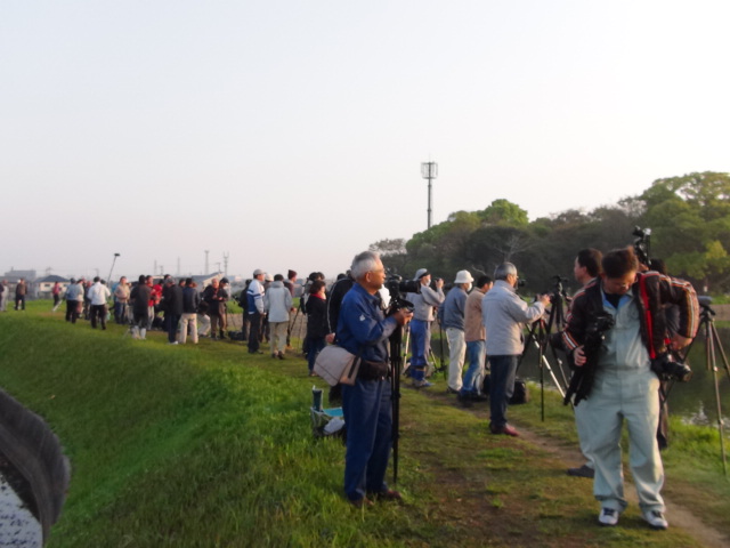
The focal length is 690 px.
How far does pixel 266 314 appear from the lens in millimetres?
18922

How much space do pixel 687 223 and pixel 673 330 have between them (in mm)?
39913

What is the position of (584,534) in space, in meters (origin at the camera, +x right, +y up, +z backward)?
(1.53, -1.82, -4.82)

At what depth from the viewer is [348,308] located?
4.90m

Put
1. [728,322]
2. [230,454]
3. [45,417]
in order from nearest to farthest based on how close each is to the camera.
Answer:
[230,454]
[45,417]
[728,322]

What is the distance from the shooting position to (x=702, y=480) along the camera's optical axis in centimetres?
623

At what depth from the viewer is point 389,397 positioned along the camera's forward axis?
16.8 feet

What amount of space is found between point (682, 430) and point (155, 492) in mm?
5969

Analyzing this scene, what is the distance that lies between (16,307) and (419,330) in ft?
95.7

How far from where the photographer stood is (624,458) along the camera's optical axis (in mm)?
6965

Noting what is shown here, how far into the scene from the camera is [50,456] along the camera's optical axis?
13711mm

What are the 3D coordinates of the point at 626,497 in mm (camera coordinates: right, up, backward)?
(2159, -1839, -5707)

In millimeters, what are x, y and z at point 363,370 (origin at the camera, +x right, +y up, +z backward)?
(-12, -678, -4871)

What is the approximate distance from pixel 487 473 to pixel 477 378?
361 cm

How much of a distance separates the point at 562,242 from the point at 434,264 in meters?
12.0

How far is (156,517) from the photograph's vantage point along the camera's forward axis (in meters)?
6.17

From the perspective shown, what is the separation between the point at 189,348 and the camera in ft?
55.6

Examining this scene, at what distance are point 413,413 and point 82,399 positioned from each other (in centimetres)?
922

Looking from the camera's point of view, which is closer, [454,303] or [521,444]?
[521,444]

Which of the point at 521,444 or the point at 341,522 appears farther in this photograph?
the point at 521,444

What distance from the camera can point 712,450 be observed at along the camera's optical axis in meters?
7.26

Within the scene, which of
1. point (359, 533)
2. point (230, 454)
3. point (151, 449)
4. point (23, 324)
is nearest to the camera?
point (359, 533)

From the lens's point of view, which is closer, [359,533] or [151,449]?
[359,533]
